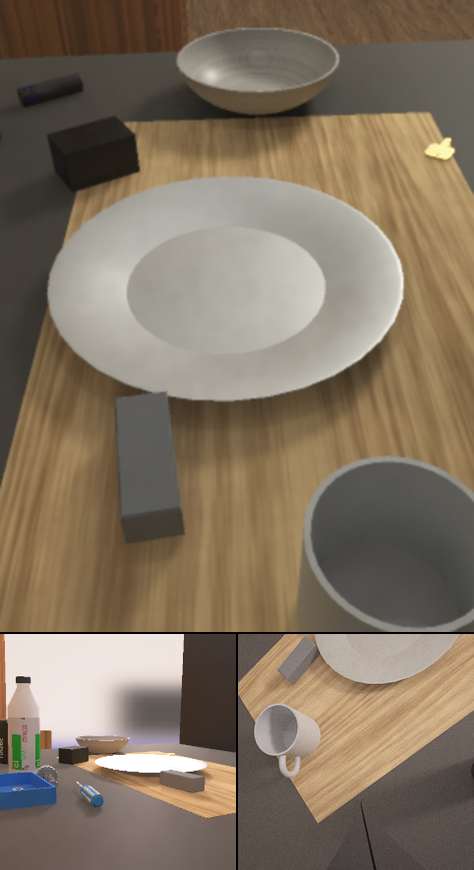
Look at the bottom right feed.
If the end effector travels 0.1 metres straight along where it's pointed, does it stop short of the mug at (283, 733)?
yes

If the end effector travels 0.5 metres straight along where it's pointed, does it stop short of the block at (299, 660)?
no

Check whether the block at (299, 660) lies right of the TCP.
no

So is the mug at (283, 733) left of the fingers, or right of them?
Left, as far as I can tell.

